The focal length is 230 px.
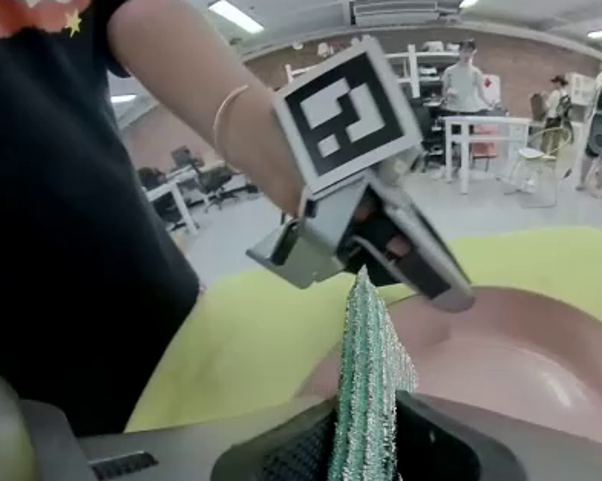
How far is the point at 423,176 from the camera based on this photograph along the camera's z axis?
292.1 centimetres

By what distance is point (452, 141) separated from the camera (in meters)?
2.402

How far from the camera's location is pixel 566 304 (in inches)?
3.93

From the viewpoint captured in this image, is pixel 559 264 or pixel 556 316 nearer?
pixel 556 316

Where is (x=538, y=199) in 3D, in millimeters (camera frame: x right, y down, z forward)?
(2421, -569, 1636)

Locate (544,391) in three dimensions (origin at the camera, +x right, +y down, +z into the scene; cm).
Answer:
(17.2, 10.8, 8.3)

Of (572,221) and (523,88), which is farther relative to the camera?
(523,88)

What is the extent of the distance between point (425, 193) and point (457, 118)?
0.912 m

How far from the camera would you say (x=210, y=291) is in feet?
1.118

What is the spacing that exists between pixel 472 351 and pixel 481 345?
1.1 centimetres

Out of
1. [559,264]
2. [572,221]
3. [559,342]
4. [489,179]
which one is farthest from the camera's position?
[489,179]

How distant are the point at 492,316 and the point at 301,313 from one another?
19.2cm

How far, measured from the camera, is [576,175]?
5.209 feet

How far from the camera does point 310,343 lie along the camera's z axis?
208 mm

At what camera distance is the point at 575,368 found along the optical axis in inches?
3.04

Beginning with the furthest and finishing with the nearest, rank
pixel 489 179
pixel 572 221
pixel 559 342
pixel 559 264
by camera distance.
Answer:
pixel 489 179 → pixel 572 221 → pixel 559 264 → pixel 559 342

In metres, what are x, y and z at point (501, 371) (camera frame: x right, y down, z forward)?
(0.149, 0.099, 0.113)

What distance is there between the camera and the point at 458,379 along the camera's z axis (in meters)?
0.126

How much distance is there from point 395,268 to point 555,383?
0.529ft

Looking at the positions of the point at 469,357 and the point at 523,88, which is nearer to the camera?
the point at 469,357

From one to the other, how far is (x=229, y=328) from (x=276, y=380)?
9.9 centimetres

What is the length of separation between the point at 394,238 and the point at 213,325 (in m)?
0.239

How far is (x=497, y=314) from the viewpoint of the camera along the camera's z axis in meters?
0.138
